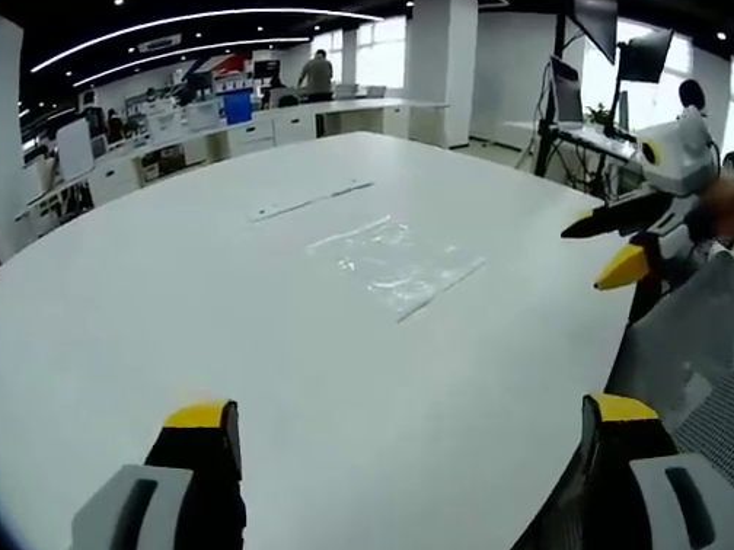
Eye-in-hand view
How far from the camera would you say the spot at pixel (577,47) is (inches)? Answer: Estimated at 104.3 in.
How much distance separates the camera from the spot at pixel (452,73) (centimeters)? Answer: It's roughly 354.5 cm from the lens.
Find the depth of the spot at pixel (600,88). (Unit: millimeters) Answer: 2713 mm, roughly.
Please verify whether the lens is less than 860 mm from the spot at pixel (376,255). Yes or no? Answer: yes
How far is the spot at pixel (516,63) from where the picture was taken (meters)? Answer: It's roughly 3.513 m from the lens.
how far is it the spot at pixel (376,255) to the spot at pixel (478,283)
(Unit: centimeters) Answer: My estimate is 14.8 cm.
